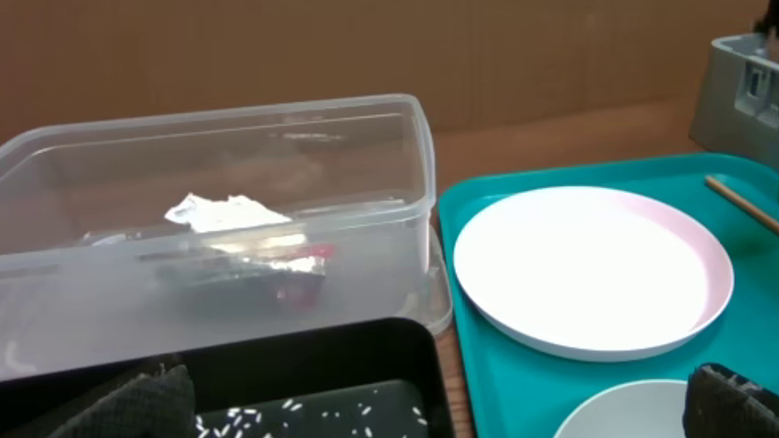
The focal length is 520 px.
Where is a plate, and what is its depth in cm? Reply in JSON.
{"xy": [593, 271], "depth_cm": 37.1}
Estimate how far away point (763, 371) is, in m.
0.292
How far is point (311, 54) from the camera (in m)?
0.559
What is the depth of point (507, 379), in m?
0.301
